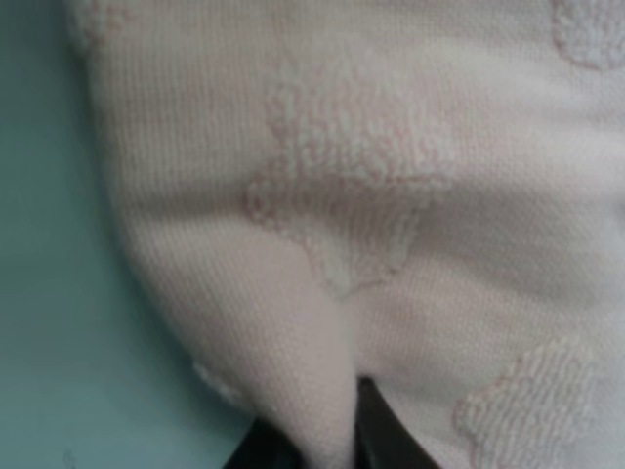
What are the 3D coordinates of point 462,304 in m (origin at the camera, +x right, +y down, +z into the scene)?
(0.027, 0.013, 0.112)

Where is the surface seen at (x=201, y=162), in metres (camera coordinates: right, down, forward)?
(-0.019, -0.012, 0.098)

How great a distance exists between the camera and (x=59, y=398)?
12.0 cm

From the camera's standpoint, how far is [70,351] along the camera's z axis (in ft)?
0.382

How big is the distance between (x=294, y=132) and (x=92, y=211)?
0.040 meters

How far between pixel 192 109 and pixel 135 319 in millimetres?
43

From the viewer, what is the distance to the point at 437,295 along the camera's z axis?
0.111 metres

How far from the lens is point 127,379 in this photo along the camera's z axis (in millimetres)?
120

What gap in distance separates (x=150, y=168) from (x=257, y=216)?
19mm

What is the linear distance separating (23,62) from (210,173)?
0.114 ft

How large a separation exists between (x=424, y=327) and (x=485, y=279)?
0.048ft

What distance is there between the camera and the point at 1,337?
0.114 m

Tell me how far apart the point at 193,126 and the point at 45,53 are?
2.6cm

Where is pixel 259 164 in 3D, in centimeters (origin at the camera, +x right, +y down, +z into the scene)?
(-0.9, -1.2, 9.9)

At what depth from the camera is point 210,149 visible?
0.098 metres

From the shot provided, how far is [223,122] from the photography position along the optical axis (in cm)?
9.8

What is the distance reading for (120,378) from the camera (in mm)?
120

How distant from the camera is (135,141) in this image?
0.320 feet
